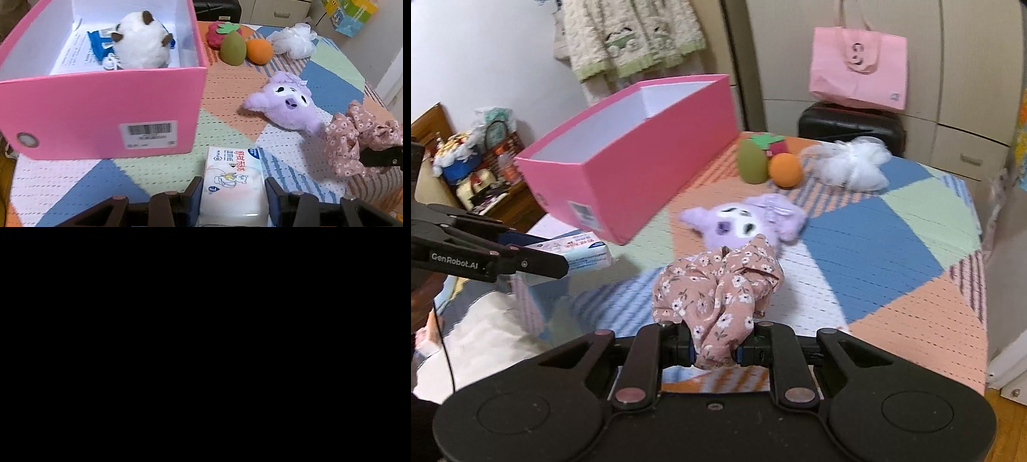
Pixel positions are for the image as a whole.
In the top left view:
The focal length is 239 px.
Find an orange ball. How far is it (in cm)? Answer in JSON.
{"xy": [259, 51], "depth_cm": 35.9}
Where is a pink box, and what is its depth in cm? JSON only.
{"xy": [94, 108], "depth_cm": 16.2}
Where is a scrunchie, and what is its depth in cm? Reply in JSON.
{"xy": [357, 142], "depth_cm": 21.6}
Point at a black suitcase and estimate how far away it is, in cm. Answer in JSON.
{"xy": [215, 3], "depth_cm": 85.2}
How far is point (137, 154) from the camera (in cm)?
22.2
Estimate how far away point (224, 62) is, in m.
0.361
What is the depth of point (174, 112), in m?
0.188
